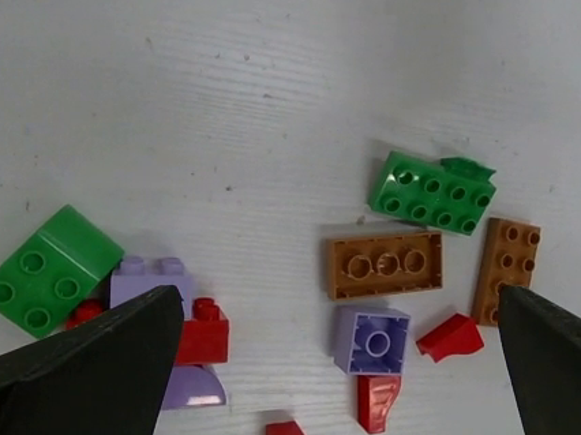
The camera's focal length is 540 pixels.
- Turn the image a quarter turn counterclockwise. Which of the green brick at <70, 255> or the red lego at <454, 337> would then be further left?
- the green brick
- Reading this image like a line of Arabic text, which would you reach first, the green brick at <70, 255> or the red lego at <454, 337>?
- the red lego
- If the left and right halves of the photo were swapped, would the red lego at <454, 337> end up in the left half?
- yes
